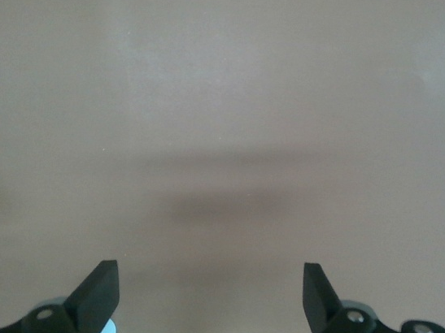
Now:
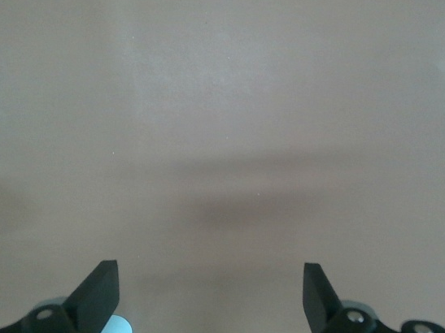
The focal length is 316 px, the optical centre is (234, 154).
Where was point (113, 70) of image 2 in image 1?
[107, 65]
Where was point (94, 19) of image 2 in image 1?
[89, 11]
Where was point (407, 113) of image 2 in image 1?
[392, 120]
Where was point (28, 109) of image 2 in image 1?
[15, 100]
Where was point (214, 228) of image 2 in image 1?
[203, 227]
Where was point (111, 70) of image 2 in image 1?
[104, 64]
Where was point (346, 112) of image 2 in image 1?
[336, 117]
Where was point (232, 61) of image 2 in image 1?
[228, 62]
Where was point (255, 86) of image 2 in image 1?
[250, 88]
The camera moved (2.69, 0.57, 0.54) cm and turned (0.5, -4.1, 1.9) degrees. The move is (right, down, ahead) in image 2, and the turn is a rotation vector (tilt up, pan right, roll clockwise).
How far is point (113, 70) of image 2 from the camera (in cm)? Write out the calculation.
Match in image 1: (107, 65)
Lens distortion: small
Without the rotation = (107, 65) rotated by (-0.5, 4.1, -1.9) degrees = (130, 74)
Disparity in x = 130 - 113 = 17 px
Pixels from centre = 130 - 234 = -104 px
Depth = (focal length * move right - pixels from centre * move ahead) / disparity = (316 * 2.69 - (-104) * 0.54) / 17 = (850.04 - (-56.16)) / 17 = 906.2 / 17 = 53.3 cm
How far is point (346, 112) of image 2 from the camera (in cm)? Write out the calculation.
Match in image 1: (336, 117)
Lens distortion: small
Without the rotation = (336, 117) rotated by (-0.5, 4.1, -1.9) degrees = (360, 115)
Disparity in x = 360 - 346 = 14 px
Pixels from centre = 360 - 234 = 126 px
Depth = (focal length * move right - pixels from centre * move ahead) / disparity = (316 * 2.69 - 126 * 0.54) / 14 = (850.04 - 68.04) / 14 = 782 / 14 = 55.9 cm
